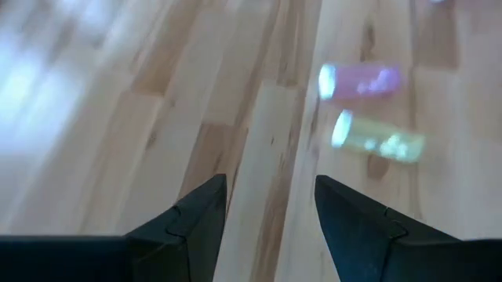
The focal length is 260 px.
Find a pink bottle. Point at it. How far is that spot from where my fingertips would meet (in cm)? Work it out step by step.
Where the fingertips would meet: pixel (276, 187), depth ≈ 11.0 cm
Pink bottle: pixel (361, 81), depth ≈ 21.6 cm
Ahead = object depth − fingertip depth = 21.6 − 11.0 = 10.6 cm
Right of the fingertips ≈ 8.3 cm
Down from the fingertips ≈ -7.2 cm
Total distance = √(ahead² + right² + down²) = √(10.6² + 8.3² + (-7.2)²) = 15.3 cm
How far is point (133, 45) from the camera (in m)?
0.27
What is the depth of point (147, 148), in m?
0.22
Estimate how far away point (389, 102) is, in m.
0.22
